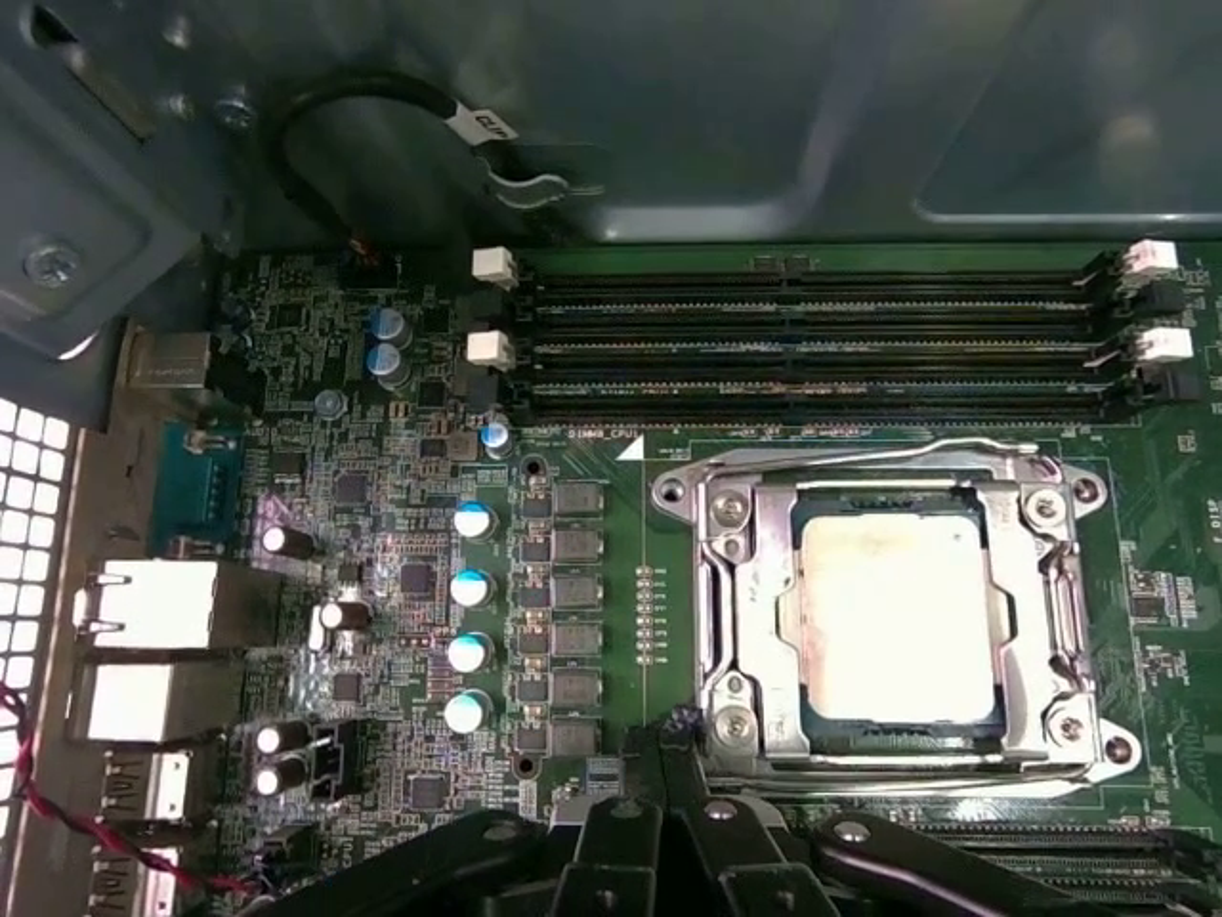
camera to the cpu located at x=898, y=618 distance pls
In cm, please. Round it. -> 16 centimeters
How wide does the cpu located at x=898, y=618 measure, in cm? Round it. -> 4 centimeters
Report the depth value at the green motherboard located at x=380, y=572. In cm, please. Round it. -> 18 centimeters
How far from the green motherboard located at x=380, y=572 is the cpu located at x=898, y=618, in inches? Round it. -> 5 inches
